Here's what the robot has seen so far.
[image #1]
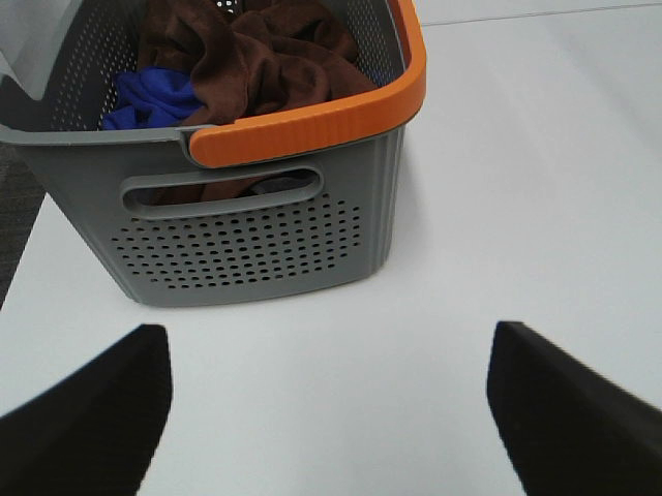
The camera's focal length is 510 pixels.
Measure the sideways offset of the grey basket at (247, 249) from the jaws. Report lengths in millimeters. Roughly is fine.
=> Roughly 54 mm left.
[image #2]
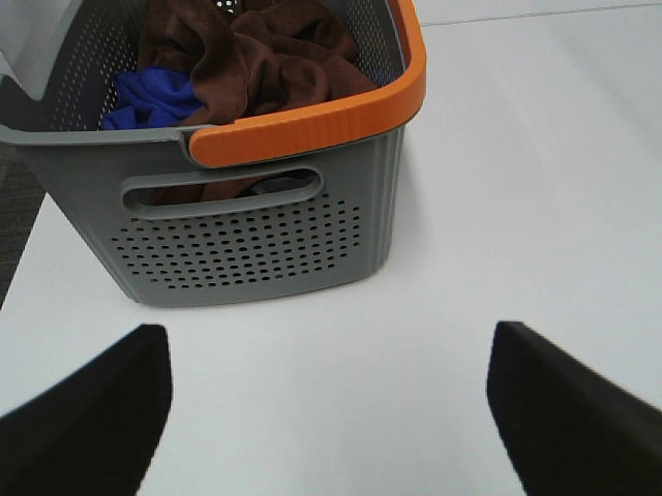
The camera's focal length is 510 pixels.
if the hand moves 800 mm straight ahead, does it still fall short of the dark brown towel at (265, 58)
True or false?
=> false
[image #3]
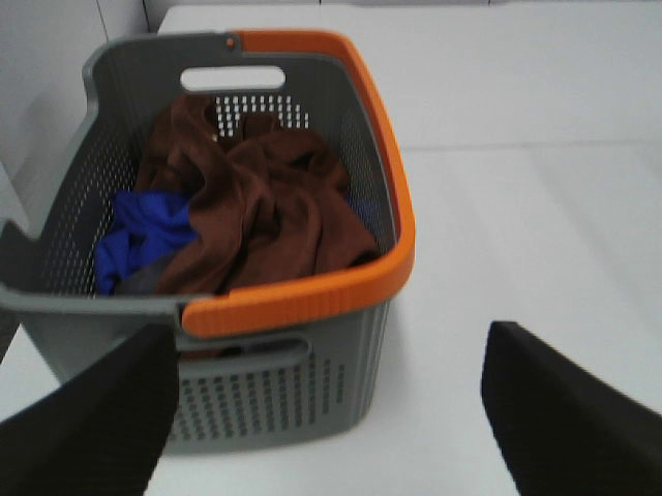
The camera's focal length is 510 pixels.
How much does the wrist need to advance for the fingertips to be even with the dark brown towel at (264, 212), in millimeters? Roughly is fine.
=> The dark brown towel at (264, 212): 322 mm.
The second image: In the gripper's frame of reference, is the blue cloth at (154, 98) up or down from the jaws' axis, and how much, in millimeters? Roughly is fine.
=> Nudge it 16 mm up.
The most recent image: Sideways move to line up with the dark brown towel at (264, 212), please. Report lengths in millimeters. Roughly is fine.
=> It's 52 mm left.
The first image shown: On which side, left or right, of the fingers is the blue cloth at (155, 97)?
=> My answer: left.
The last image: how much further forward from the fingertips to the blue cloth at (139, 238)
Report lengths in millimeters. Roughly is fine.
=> 337 mm more.
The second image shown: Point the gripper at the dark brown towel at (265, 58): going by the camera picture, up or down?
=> Looks like up.
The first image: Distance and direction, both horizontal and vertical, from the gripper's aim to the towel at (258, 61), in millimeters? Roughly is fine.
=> Move 54 mm left and 48 mm up.
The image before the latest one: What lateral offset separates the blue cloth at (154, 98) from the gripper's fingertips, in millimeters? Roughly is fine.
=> 153 mm left, approximately.
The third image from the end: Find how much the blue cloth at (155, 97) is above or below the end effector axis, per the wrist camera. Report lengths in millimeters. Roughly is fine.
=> Approximately 16 mm up.
